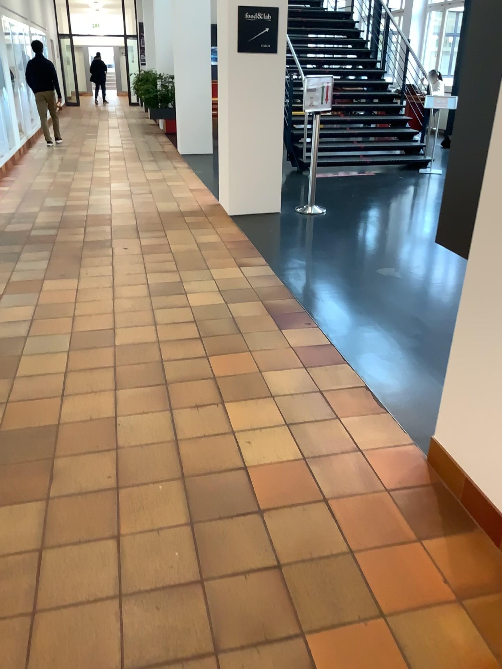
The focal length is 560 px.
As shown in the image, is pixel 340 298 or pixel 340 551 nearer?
pixel 340 551

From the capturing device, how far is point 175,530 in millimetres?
1930

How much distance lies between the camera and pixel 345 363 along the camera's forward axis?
10.1ft

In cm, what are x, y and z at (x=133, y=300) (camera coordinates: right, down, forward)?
(-80, -18, 382)

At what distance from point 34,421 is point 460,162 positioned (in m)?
2.07

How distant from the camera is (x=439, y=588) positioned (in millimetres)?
1724

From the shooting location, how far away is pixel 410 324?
353 cm

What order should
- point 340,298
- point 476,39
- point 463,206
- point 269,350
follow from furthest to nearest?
1. point 340,298
2. point 269,350
3. point 463,206
4. point 476,39

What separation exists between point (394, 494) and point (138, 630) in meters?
1.03

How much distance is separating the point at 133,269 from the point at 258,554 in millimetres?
2978

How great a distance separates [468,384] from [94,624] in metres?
1.44

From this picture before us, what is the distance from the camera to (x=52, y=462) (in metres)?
2.26

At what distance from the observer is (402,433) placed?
247 cm

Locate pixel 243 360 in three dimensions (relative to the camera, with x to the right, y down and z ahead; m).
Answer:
(-0.04, 0.18, 3.06)

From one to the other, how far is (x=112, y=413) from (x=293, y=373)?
0.95 meters

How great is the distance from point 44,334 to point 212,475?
1664 mm

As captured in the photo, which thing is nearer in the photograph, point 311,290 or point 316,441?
point 316,441

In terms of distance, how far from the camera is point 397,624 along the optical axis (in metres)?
1.61

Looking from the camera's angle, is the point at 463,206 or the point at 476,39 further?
the point at 463,206

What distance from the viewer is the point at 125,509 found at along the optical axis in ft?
6.63

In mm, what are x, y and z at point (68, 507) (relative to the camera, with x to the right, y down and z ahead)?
(-667, 660, 2037)

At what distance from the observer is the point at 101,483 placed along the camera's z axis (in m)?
2.15

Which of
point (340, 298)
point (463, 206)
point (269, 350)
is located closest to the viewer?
point (463, 206)
